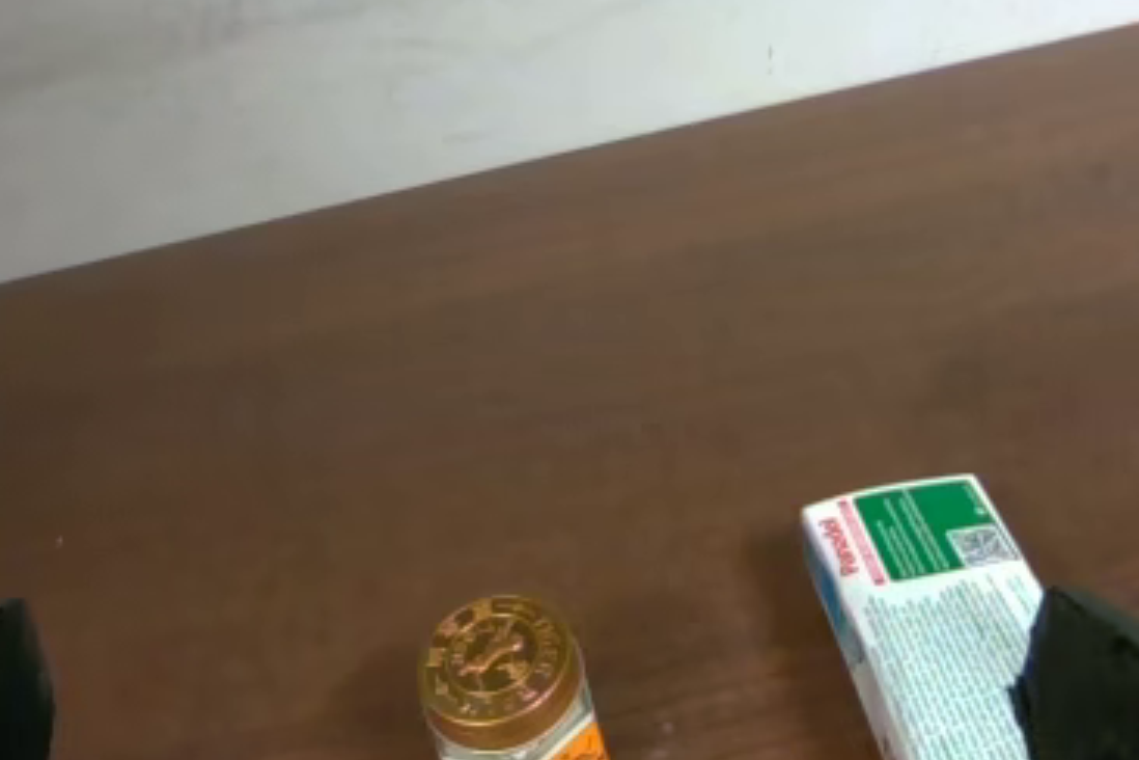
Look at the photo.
Can you estimate how wide the gold lid at pixel (502, 661) actually is? Report lengths in cm.
3.9 cm
Give an estimate of the distance between the gold lid at pixel (502, 661) and the box at pixel (925, 580). Report lengths in cm.
11.3 cm
